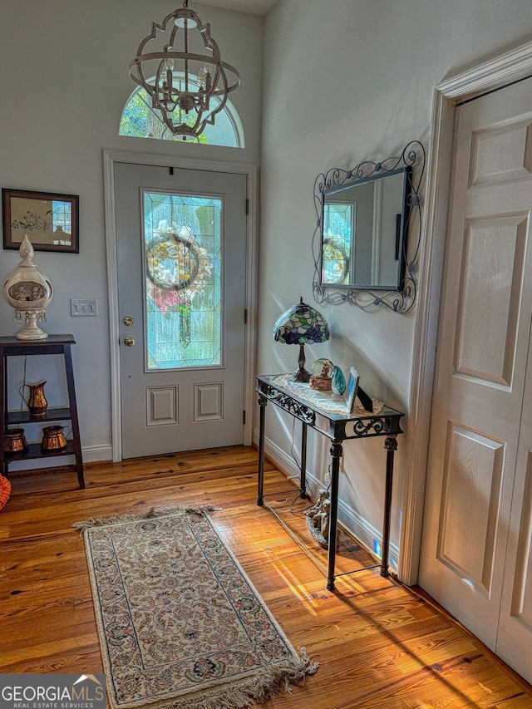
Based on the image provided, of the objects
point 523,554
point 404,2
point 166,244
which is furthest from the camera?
point 166,244

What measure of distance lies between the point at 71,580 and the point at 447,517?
1.66m

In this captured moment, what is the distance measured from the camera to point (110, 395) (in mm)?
3521

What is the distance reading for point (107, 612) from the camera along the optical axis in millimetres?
2027

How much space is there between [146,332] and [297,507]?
158 centimetres

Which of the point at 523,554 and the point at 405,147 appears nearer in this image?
the point at 523,554

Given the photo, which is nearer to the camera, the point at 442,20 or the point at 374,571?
the point at 442,20

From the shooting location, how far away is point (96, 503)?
9.76ft

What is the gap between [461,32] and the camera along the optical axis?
183 cm

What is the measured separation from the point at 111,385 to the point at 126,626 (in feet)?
6.06

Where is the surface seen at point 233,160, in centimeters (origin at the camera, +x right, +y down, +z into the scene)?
(-23, -139, 358)

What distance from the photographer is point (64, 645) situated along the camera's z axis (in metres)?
1.85

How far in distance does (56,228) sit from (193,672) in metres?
2.65

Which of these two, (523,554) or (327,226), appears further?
(327,226)

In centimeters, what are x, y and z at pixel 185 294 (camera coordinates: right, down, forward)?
(-57, -43, 359)

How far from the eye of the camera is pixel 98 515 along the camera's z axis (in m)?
2.82

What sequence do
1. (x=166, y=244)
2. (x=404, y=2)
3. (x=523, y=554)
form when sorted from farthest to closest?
(x=166, y=244)
(x=404, y=2)
(x=523, y=554)

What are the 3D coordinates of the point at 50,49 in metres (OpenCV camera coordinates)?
(-1.32, -1.86, 3.07)

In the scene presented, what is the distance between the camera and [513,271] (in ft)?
5.65

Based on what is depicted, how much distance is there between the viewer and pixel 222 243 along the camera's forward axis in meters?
3.64

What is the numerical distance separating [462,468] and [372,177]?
1.36m

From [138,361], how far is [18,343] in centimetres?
83

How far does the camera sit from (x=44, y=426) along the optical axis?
11.1 ft
